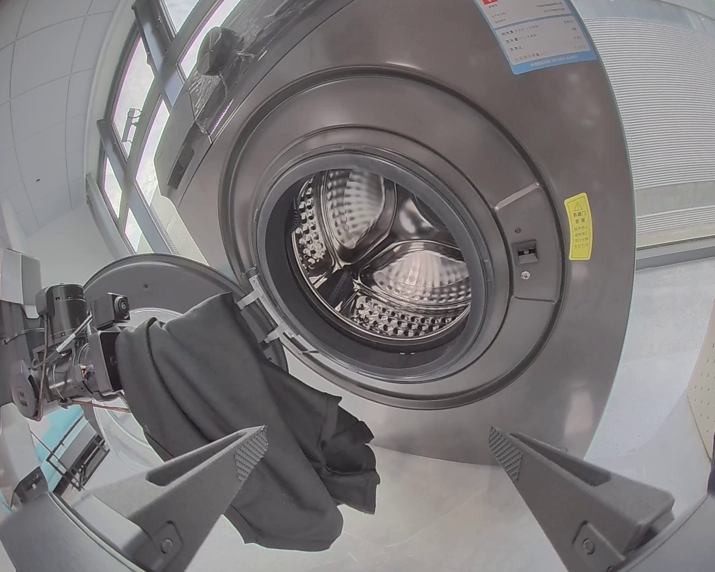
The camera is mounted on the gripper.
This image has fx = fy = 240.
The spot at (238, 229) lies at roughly 34.0 centimetres from the camera.
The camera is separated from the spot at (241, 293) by 38.1 centimetres.
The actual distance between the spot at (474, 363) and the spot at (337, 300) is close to 35.9 centimetres.
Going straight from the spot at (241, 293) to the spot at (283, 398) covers 23.3 centimetres.
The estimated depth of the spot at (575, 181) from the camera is 12.7 centimetres.
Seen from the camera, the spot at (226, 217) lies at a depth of 33.3 centimetres.
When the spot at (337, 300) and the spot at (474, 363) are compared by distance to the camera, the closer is the spot at (474, 363).
